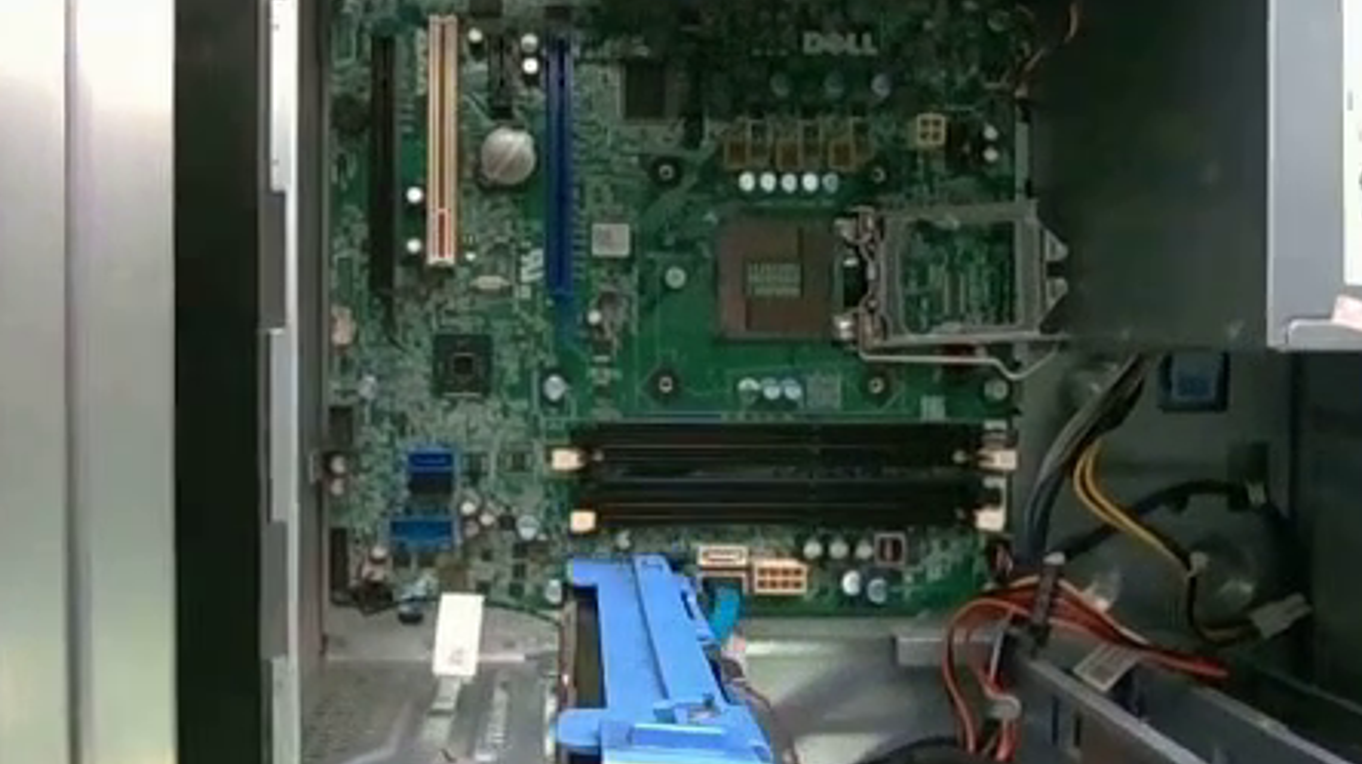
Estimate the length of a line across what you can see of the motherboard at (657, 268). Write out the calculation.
Physical span ≈ 24.4 cm
Edge pixels: (332, 268), (1041, 268)
Span in pixels = 1041 − 332 = 709 px
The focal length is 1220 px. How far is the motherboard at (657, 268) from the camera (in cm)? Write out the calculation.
Distance from the camera = focal length × physical span ÷ span in pixels = 1220 × 24.4 ÷ 709 = 42.0 cm
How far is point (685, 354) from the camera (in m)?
0.431
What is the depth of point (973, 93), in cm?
43.1
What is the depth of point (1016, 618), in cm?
42.4
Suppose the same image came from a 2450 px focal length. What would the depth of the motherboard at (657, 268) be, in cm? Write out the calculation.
Distance from the camera = focal length × physical span ÷ span in pixels = 2450 × 24.4 ÷ 709 = 84.3 cm
